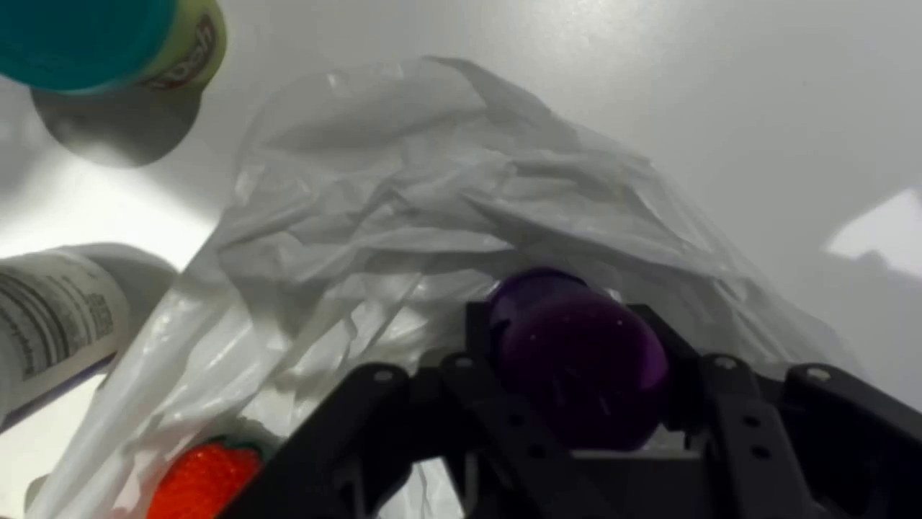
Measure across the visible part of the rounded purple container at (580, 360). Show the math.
Actual size: about 5.8 cm
Opposite edges: (504, 286), (653, 430)
Size in the image = sqrt((653 - 504)^2 + (430 - 286)^2) = 207 px
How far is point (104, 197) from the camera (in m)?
0.178
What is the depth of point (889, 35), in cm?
18.2
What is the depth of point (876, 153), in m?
0.190
